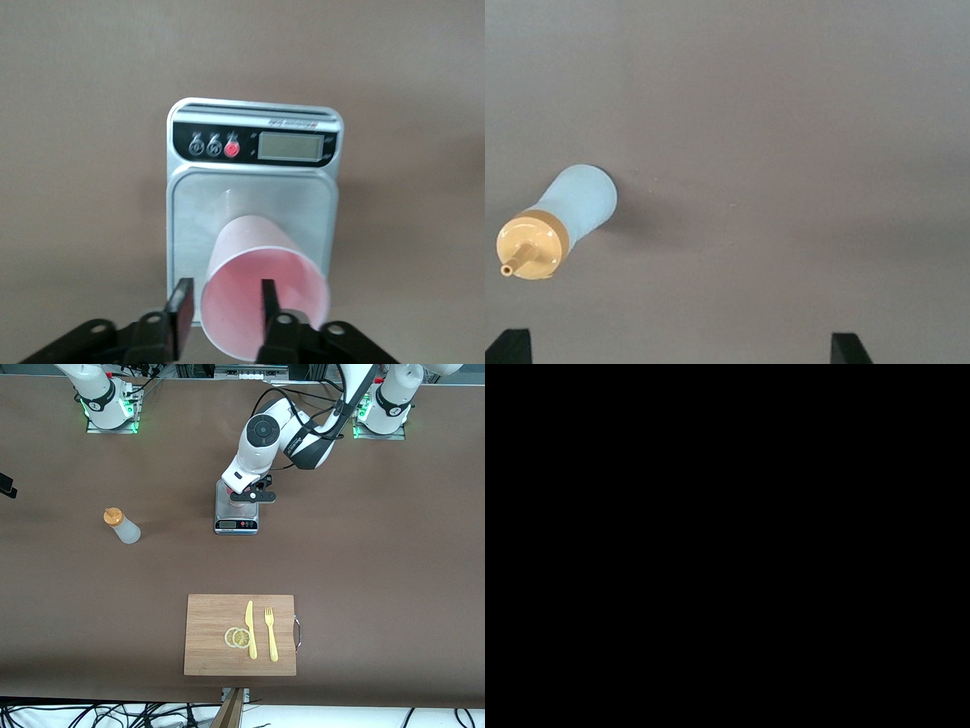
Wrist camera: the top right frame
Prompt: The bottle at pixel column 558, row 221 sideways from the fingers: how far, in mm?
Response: 117 mm to the left, more or less.

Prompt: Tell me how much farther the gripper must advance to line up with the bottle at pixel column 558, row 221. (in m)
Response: Estimated 0.249 m.

